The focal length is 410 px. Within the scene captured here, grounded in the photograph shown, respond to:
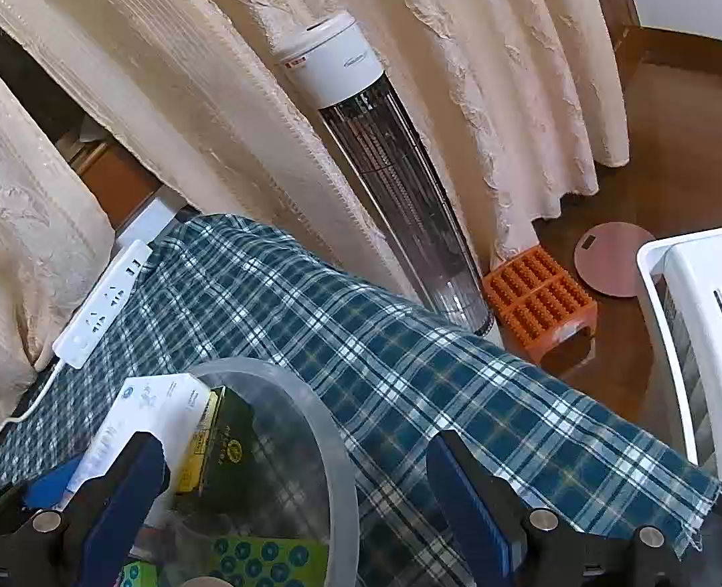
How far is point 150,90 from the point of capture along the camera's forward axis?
0.449m

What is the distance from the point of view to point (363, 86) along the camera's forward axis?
1.565ft

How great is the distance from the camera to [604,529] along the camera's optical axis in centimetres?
11.0

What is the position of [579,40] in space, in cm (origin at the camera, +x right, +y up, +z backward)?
(60.5, 67.1, -83.4)

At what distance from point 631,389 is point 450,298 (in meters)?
0.493

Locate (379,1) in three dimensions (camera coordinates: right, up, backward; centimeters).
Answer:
(5.1, 49.3, -57.1)

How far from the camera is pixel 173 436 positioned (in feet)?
0.602

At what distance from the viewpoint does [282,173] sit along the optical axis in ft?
1.671

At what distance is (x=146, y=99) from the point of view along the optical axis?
45.6 centimetres

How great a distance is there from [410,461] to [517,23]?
3.225 feet

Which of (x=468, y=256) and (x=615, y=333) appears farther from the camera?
(x=615, y=333)

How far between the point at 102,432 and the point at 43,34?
501mm

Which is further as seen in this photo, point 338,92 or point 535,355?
point 535,355

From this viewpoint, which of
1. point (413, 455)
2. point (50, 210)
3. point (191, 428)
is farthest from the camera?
point (50, 210)

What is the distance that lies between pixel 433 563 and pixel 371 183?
1.731 ft

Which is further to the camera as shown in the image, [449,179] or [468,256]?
[449,179]

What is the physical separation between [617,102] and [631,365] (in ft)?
2.464

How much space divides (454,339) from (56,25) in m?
0.581

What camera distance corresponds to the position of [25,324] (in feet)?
1.456

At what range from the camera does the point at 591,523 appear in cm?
11.4

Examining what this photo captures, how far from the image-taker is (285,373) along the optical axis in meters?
0.200

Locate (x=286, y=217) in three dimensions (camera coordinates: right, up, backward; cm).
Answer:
(-10.6, 11.2, -58.8)

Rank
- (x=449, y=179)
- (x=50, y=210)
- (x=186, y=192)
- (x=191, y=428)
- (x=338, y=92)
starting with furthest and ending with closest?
(x=449, y=179), (x=186, y=192), (x=338, y=92), (x=50, y=210), (x=191, y=428)
